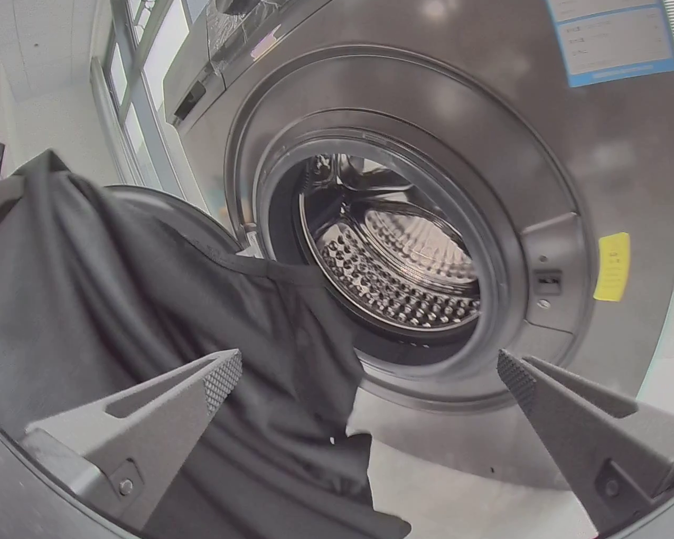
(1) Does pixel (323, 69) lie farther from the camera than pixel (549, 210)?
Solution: yep
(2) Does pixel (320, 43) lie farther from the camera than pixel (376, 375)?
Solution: nope
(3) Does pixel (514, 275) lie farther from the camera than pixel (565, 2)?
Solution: yep
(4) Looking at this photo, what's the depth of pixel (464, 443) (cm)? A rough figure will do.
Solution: 38
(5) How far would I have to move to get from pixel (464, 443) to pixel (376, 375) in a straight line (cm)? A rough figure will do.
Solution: 18
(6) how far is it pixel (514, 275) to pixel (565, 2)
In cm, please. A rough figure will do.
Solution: 19
